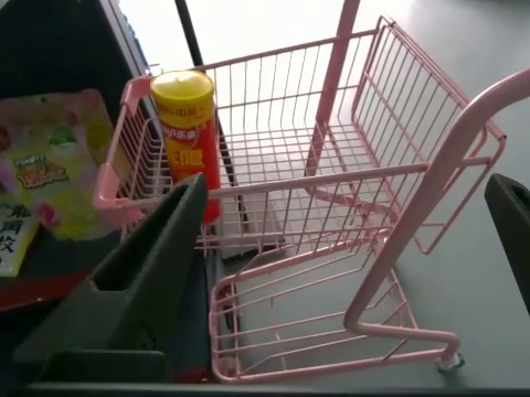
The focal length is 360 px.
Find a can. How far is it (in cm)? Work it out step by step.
Pixel: (181, 88)
Edge pixels: (162, 132), (215, 128)
Size in pixels = sqrt((215 - 162)^2 + (132 - 128)^2) = 53 px
Physical size: about 6.0 cm
Distance = focal length * physical size / size in pixels = 360 * 6.0 / 53 = 40.8 cm
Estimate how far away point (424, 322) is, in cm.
106.0
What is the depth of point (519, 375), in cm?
96.3
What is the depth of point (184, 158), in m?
0.439
